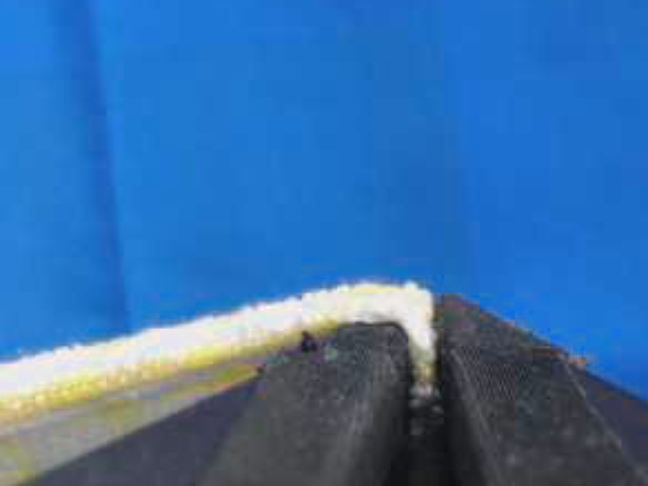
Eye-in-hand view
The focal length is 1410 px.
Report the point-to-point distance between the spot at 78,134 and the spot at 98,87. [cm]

The real-world distance between the spot at 78,134 and the spot at 98,87 is approximately 1.2 centimeters.

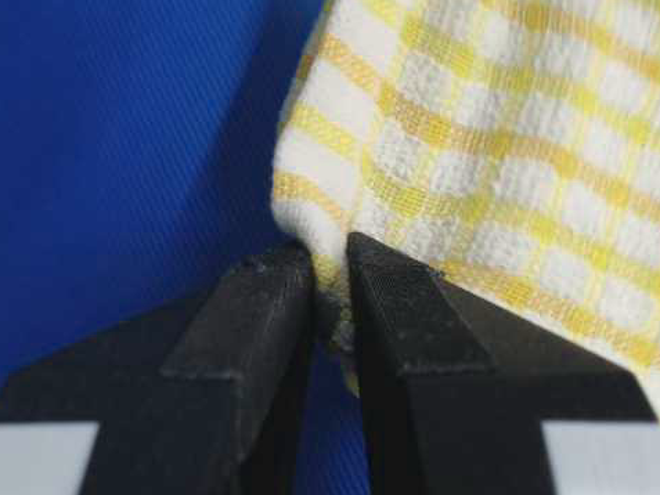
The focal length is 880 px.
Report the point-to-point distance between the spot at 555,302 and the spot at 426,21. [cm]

The real-world distance between the spot at 555,302 and the spot at 426,21 is approximately 6.2 centimeters.

